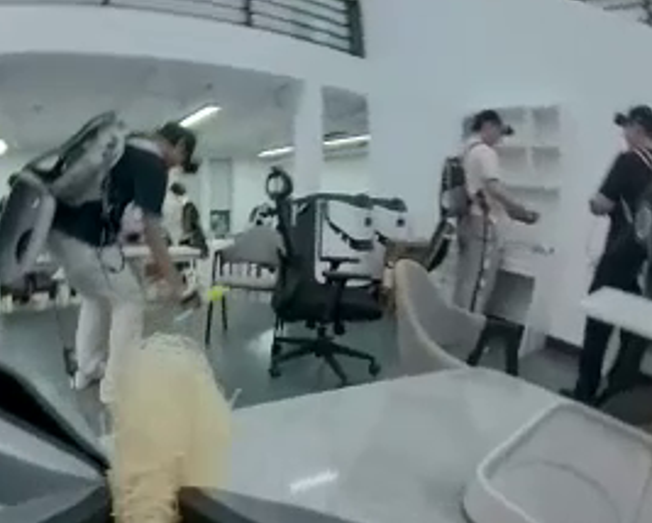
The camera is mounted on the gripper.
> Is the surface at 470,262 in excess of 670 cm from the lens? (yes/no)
No.
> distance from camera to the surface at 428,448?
Around 31 cm.
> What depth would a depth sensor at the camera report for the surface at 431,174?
Around 368 cm.
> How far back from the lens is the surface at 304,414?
Around 33 cm.
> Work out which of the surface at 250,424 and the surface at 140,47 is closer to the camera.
The surface at 250,424.
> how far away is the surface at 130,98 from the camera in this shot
Around 358 cm.
